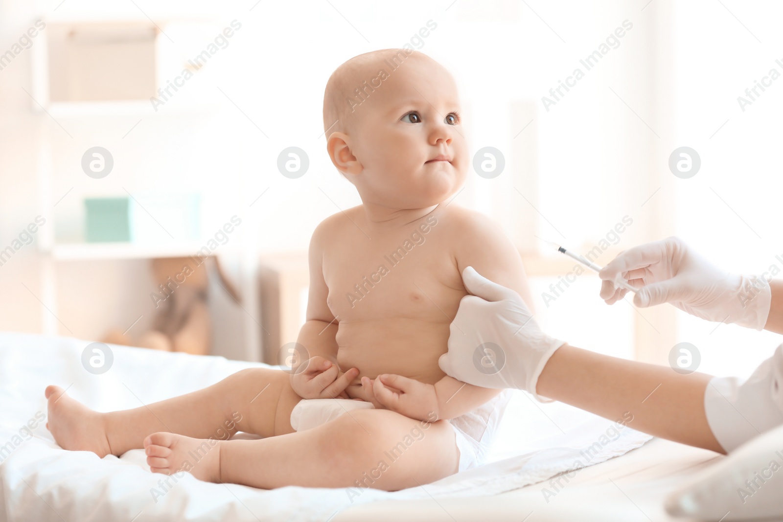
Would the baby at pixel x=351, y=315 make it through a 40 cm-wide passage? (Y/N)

Y

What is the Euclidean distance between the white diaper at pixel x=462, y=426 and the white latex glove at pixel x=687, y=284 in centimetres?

The white latex glove at pixel x=687, y=284 lies at a distance from the white diaper at pixel x=462, y=426 of about 25.8 cm.

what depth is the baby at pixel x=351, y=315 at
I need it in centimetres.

From where the picture was taken, the baby at pixel x=351, y=315 is about 100.9 cm away.

